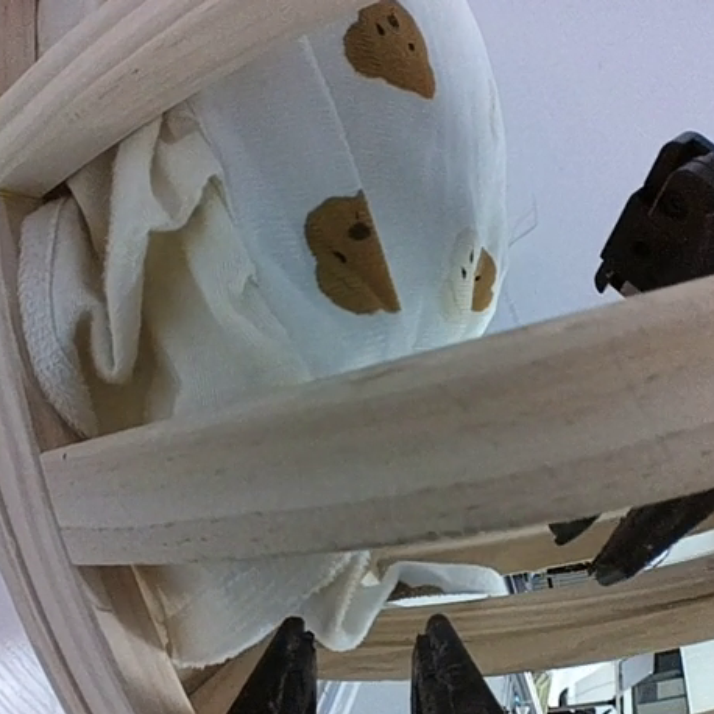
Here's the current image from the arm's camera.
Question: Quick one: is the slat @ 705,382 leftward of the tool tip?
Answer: no

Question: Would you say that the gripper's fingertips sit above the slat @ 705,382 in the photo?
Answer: no

